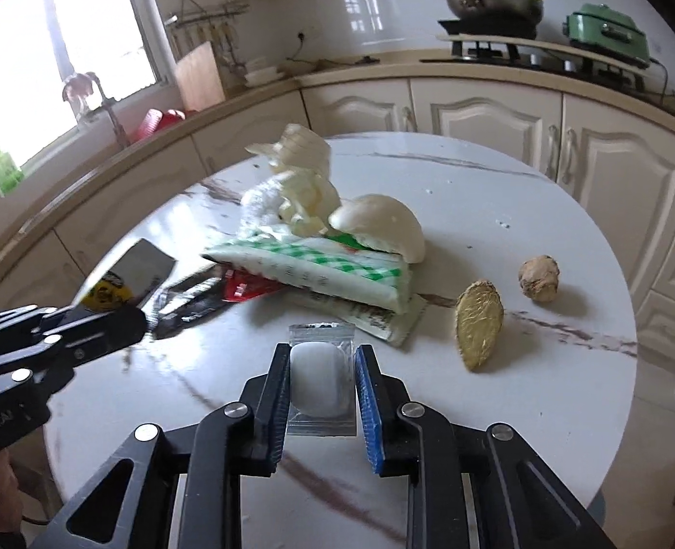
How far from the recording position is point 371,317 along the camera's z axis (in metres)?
0.16

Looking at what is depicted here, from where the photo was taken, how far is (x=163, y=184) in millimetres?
624

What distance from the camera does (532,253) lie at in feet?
0.55

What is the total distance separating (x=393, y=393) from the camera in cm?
9.1

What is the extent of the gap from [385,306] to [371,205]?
59 millimetres

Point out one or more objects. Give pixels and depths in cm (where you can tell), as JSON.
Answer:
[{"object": "cabinets", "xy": [493, 114], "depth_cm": 56.6}, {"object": "small clear sachet", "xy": [319, 379]}]

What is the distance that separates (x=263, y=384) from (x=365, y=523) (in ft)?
0.22

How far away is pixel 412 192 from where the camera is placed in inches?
10.19

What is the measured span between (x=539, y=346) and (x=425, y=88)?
73.0 cm

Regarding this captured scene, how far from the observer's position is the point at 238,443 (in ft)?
0.22

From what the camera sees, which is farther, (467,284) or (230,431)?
(467,284)

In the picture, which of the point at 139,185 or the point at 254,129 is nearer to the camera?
the point at 139,185

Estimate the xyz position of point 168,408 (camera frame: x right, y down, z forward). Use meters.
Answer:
(-0.094, 0.076, 0.136)

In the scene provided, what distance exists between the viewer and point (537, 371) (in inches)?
4.35

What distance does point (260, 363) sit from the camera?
15.2 centimetres

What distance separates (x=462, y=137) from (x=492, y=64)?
22.0 centimetres

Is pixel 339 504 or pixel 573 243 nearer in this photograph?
pixel 339 504

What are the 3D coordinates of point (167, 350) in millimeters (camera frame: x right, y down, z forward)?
(-113, 51, 171)
